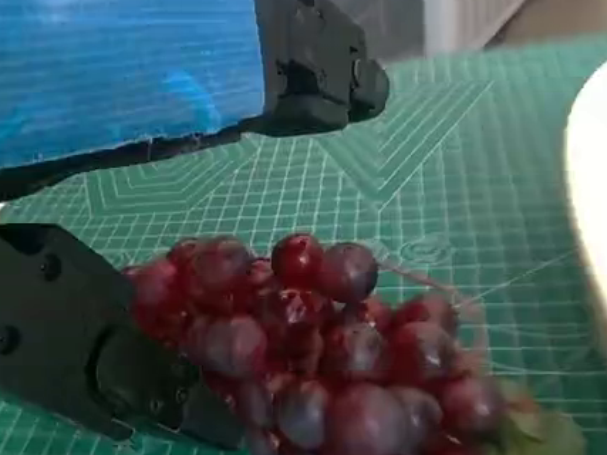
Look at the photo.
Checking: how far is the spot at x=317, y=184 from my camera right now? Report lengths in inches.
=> 11.6 inches.
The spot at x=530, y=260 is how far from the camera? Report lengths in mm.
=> 228 millimeters.
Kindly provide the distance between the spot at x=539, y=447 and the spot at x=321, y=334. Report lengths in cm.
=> 6.9 centimeters.
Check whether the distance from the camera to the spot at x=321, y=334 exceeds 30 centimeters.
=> No.
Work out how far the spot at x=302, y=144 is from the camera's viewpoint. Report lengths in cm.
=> 32.7 centimeters.
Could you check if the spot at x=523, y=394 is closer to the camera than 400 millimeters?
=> Yes.
